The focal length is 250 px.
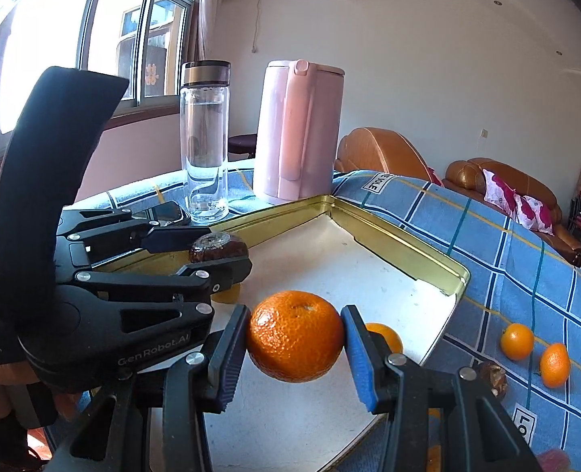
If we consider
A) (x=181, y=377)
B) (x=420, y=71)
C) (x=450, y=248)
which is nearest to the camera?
(x=181, y=377)

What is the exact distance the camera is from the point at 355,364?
0.083m

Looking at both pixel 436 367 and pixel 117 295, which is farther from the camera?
pixel 436 367

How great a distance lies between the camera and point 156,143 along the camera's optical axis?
141.4cm

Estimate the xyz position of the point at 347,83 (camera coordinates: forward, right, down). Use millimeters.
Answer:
(1967, 523, -1439)

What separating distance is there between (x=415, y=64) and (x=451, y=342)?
2585 millimetres

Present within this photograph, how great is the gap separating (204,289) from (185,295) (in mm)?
10

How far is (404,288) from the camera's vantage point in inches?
8.91

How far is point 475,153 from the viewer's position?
2.048m

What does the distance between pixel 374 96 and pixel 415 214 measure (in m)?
2.189

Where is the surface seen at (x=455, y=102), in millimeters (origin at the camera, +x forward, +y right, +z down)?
(1843, 1670, -1398)

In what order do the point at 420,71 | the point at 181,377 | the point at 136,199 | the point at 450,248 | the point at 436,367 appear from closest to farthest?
the point at 181,377 < the point at 436,367 < the point at 450,248 < the point at 136,199 < the point at 420,71

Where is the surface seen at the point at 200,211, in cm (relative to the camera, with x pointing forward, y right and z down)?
(32.1, -12.3, -3.5)

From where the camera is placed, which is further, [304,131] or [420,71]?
[420,71]

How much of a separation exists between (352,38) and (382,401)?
258.0 cm

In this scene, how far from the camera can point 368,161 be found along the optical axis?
1.302 metres

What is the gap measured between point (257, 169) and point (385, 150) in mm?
999

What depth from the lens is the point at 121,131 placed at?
105.2 cm

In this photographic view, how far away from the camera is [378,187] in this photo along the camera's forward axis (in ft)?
1.258

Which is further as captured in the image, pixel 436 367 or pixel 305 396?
pixel 436 367

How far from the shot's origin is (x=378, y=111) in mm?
2061

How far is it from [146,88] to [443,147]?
9.093ft

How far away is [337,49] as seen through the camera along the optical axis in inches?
70.65
